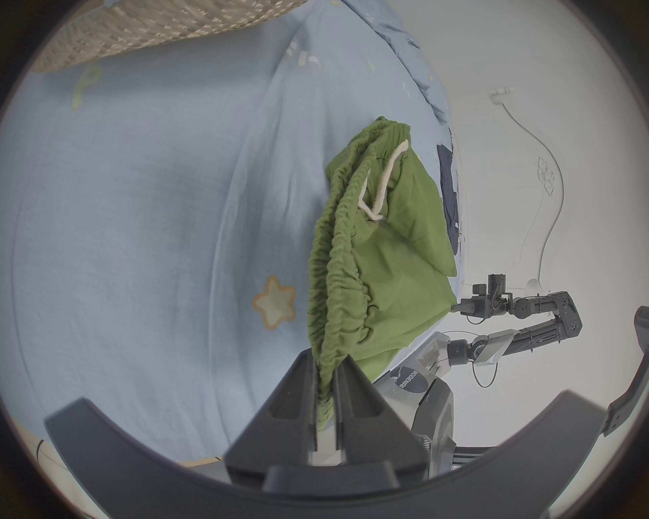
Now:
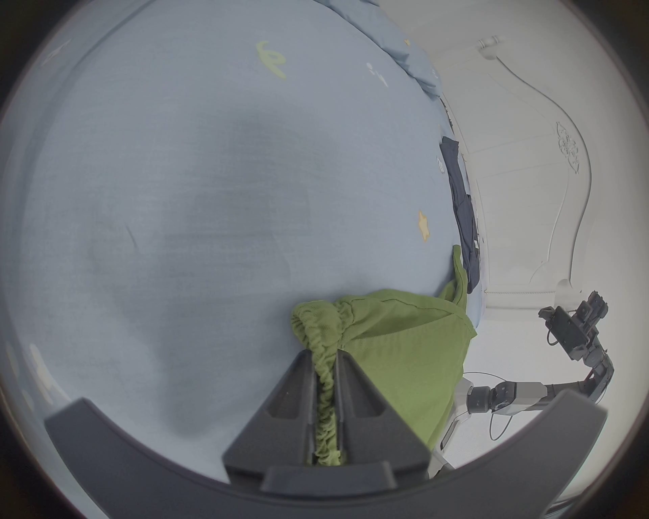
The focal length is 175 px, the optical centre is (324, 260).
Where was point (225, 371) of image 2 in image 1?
[360, 117]
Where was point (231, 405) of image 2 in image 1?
[358, 125]
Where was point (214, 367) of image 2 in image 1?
[358, 113]
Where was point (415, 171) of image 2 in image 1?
[417, 137]
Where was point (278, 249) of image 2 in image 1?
[374, 108]
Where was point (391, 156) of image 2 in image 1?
[407, 121]
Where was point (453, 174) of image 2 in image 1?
[444, 167]
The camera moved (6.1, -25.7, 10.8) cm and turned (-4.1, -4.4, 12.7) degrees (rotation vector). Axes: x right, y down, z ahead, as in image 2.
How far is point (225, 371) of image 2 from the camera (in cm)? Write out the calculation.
In image 1: (360, 117)
Lens distortion: too large to triangulate
Depth ~ 6.3 cm
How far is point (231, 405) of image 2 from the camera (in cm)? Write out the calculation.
In image 1: (358, 125)
Lens distortion: too large to triangulate
Depth ~ 6.2 cm
